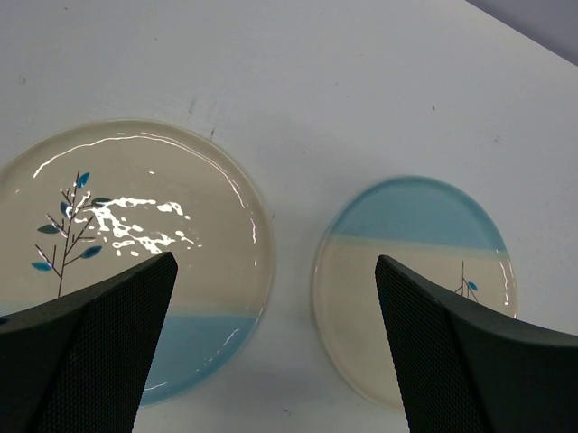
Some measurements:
viewer distance to the point at x=389, y=210:
324 mm
depth at the point at x=91, y=332:
88 mm
depth at the point at x=503, y=363:
61 mm
depth at the point at x=345, y=233:
310 mm
depth of the point at x=216, y=198:
282 mm
camera range to the point at x=300, y=61:
322 mm
